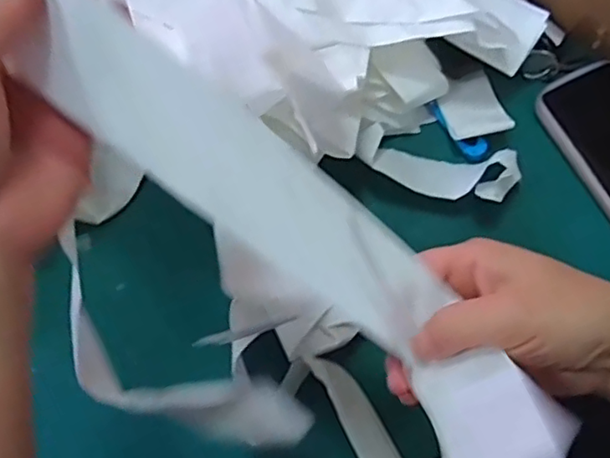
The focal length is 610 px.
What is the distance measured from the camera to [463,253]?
285 mm

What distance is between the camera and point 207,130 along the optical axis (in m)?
0.249

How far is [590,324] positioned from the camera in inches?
10.17

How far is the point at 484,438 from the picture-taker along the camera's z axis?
0.228 meters

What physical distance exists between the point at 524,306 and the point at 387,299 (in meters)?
0.057

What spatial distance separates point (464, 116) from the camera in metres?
0.477

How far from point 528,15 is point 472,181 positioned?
0.446 ft

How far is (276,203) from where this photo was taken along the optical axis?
0.256 m

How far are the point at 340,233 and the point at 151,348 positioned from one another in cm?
27.2

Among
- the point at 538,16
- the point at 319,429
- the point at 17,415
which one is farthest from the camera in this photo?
the point at 538,16

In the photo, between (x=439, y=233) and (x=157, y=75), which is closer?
(x=157, y=75)

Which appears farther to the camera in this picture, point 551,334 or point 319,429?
point 319,429

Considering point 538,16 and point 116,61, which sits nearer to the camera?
point 116,61

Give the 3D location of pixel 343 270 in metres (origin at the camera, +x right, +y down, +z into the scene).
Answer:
(0.017, 0.018, 0.261)

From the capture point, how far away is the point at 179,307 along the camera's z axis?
19.53 inches

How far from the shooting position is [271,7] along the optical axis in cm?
43.4

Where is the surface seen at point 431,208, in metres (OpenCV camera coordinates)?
(0.098, -0.016, 0.471)

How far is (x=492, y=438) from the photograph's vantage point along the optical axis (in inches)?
8.88

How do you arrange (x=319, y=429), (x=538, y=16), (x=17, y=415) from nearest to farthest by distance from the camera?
(x=17, y=415)
(x=319, y=429)
(x=538, y=16)

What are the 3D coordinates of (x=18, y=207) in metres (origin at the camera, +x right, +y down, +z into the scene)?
(-0.107, -0.008, 0.230)

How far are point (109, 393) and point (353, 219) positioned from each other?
15.3 centimetres

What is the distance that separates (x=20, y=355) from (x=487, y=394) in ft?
0.604

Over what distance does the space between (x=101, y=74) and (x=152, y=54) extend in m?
0.021
